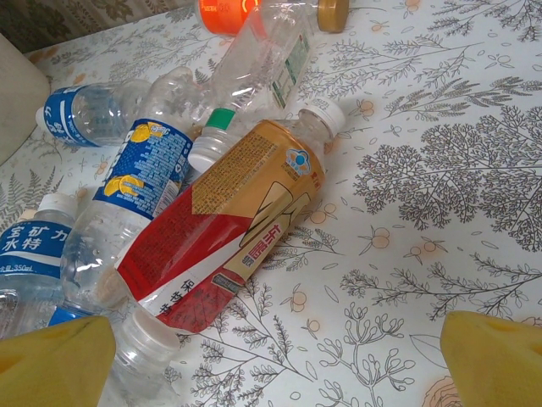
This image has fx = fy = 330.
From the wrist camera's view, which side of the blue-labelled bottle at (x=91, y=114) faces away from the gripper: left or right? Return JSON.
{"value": "left"}
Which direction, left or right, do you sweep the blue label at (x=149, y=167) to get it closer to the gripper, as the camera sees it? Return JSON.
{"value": "right"}
